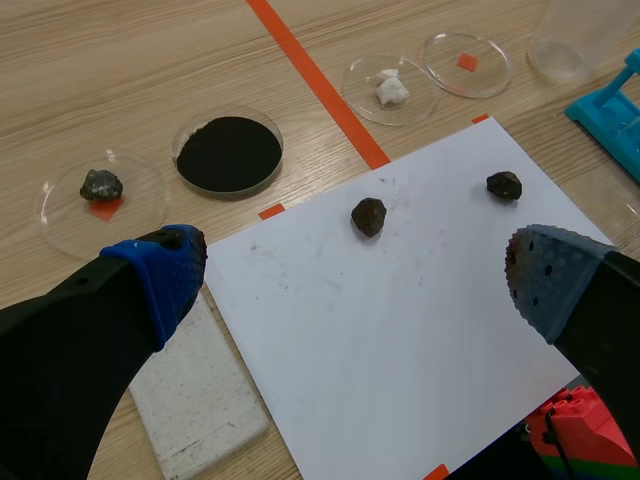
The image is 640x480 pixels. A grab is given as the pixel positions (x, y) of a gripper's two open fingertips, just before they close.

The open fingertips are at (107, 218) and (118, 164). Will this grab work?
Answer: Yes

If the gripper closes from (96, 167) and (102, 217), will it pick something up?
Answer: Yes

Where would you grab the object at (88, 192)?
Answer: [[101, 214], [109, 168]]

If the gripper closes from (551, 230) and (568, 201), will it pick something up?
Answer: No

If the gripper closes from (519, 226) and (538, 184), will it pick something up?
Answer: No

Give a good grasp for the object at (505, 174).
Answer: [[490, 209], [513, 170]]

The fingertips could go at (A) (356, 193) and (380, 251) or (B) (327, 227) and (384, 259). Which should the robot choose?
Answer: A

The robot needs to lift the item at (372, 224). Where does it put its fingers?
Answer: [[337, 208], [396, 230]]

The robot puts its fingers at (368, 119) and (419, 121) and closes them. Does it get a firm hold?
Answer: No

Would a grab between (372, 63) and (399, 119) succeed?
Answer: Yes

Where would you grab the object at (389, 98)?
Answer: [[362, 92], [412, 88]]

